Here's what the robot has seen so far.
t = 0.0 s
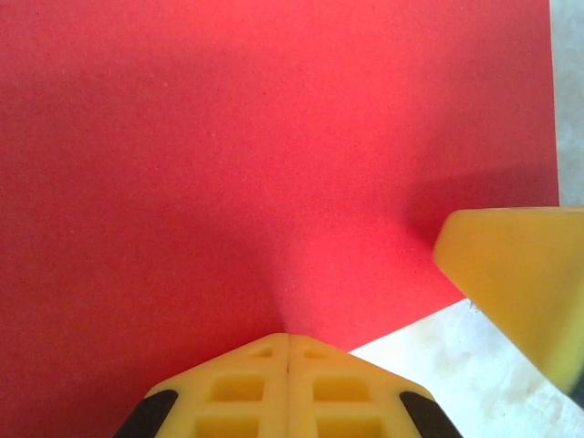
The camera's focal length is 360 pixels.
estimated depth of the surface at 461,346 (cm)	13.0
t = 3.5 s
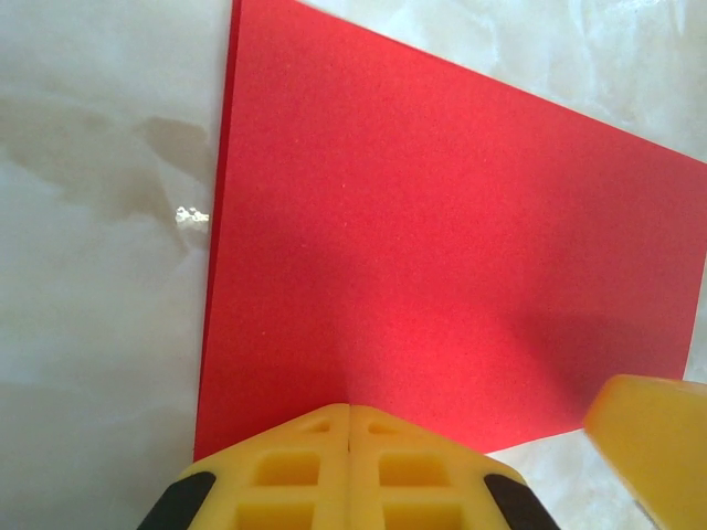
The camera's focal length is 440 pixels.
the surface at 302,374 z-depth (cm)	8.7
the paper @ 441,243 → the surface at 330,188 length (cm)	3.1
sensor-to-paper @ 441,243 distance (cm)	9.9
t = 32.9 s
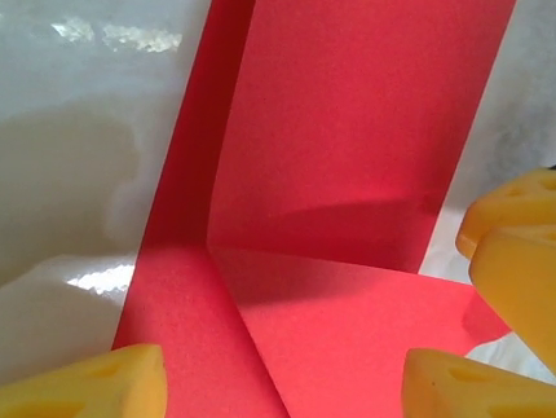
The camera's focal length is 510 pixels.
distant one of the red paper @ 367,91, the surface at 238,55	red paper @ 367,91
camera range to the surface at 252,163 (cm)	10.0
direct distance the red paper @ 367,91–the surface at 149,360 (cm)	7.3
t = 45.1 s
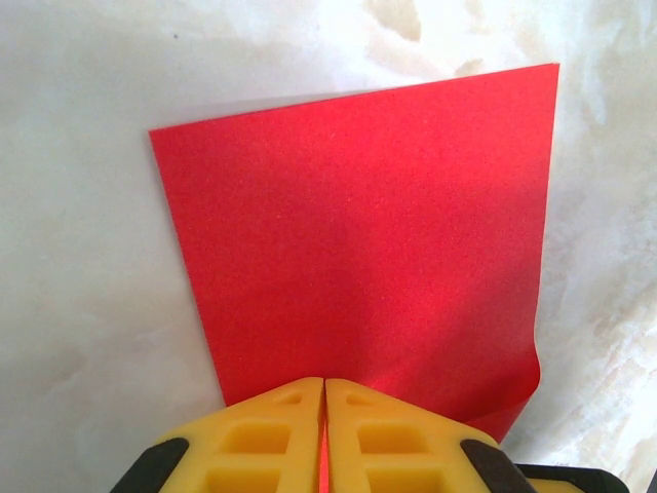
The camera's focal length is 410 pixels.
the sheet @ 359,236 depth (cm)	8.5
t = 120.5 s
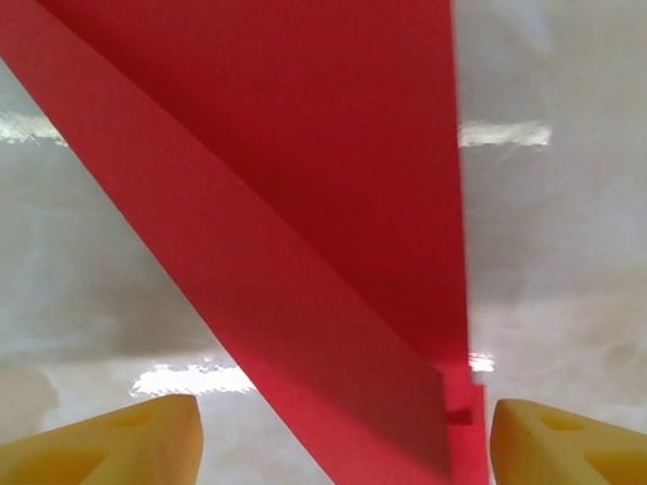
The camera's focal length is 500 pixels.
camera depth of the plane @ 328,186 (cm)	9.8
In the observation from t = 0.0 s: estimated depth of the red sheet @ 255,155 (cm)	8.4
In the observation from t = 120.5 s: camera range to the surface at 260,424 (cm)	11.8
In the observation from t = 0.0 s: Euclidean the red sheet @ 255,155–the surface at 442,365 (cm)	10.1
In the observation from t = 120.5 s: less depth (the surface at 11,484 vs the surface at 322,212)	surface at 11,484
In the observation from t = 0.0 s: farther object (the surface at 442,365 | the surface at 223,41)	surface at 442,365
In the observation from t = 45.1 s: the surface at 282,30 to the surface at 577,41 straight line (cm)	7.8
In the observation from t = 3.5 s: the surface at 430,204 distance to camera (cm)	9.5
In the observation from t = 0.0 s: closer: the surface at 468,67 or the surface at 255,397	surface at 255,397
